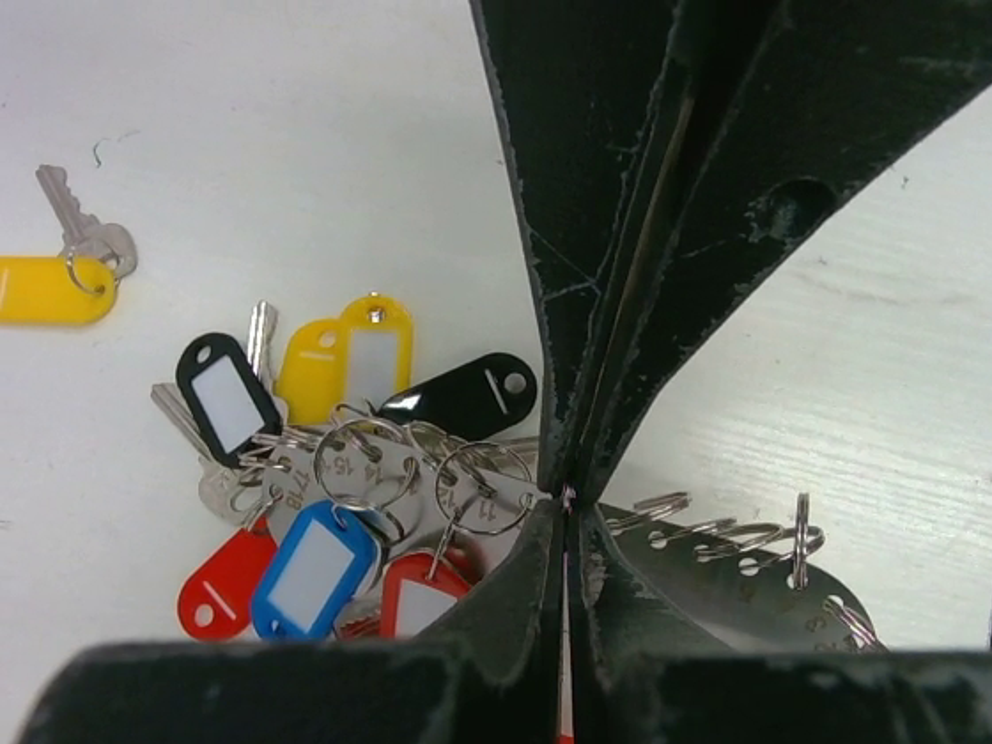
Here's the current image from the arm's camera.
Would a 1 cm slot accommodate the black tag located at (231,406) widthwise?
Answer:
no
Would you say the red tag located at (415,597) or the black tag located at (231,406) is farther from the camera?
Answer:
Seen from the camera, of the red tag located at (415,597) and the black tag located at (231,406) the further one is the black tag.
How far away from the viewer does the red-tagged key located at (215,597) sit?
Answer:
Judging by eye, the red-tagged key located at (215,597) is 19.1 cm from the camera.
